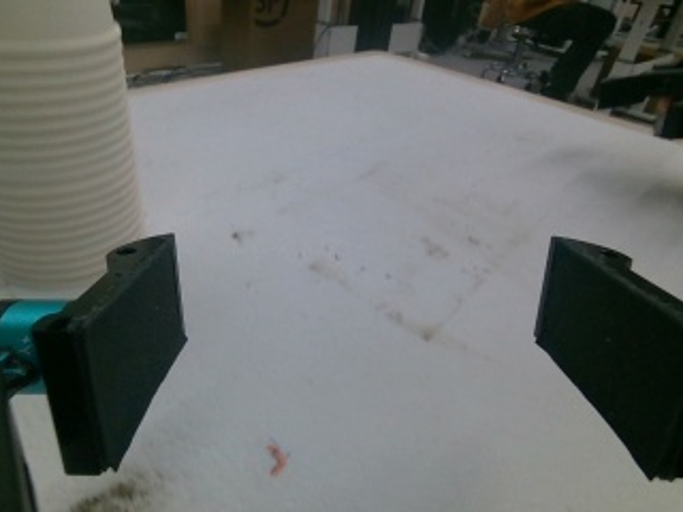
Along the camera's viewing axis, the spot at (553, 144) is 18.8 in out.
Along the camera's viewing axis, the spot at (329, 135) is 16.2 in out.
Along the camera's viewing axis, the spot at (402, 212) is 12.2 in out.
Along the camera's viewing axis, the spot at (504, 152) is 17.2 in out.
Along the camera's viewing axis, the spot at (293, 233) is 10.6 in out.
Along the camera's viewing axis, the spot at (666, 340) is 2.9 in out.
